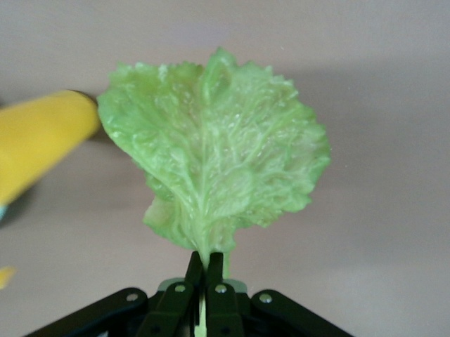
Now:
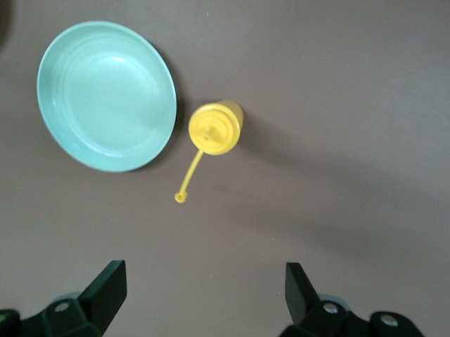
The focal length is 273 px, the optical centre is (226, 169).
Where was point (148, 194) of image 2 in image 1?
[38, 245]
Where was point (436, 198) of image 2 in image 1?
[392, 115]
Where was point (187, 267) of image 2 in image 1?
hidden
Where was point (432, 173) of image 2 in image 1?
[377, 85]
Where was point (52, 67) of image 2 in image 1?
out of view
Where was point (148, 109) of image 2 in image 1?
out of view
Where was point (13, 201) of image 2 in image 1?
out of view
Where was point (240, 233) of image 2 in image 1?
[172, 246]
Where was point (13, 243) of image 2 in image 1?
out of view
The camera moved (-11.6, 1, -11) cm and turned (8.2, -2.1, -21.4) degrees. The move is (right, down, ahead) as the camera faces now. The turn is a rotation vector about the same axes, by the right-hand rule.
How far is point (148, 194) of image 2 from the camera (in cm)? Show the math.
In image 1: (38, 245)
Lens distortion: small
With the camera's turn undone = (38, 245) rotated by (-8.2, 2.1, 21.4) degrees = (25, 211)
Shift in x = 25 - 148 = -123 px
Pixels from centre = 25 - 226 = -201 px
Depth = (focal length · move right - pixels from centre · move ahead) / shift = (273 · (-11.6) - (-201) · (-11)) / (-123) = (-3166.8 - 2211) / (-123) = -5377.8 / (-123) = 43.7 cm
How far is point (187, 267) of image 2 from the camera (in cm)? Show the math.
In image 1: hidden, so can't triangulate
Estimated depth ≈ 46.4 cm
